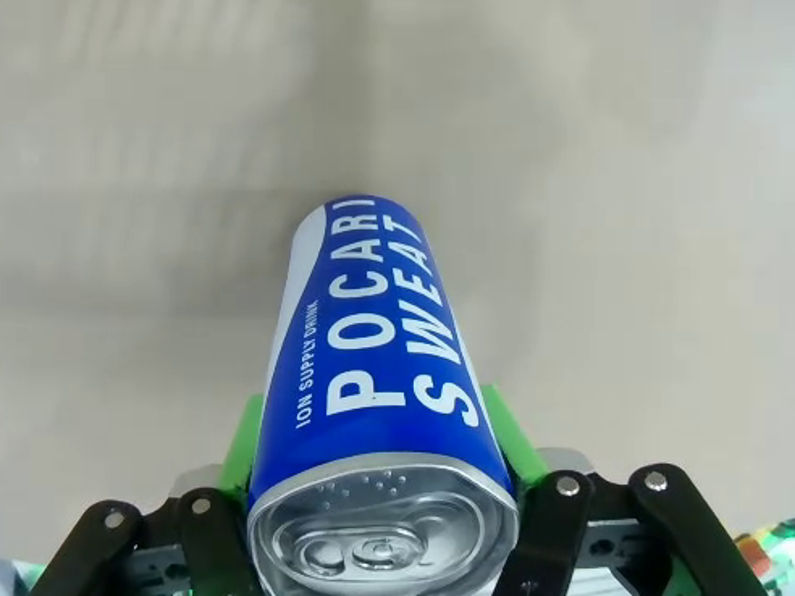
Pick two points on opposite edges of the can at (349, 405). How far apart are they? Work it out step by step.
Physical span ≈ 4.5 cm
Edges: (263, 407), (484, 403)
Apparent span = √((484 - 263)² + (407 - 403)²) = 221 px
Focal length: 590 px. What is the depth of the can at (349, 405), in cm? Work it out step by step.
Depth = focal length × physical span / apparent span = 590 × 4.5 / 221 = 12.0 cm
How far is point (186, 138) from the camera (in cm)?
20.1
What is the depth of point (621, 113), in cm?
20.1
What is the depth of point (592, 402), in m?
0.25
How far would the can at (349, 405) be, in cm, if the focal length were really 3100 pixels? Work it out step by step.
Depth = focal length × physical span / apparent span = 3100 × 4.5 / 221 = 63.1 cm
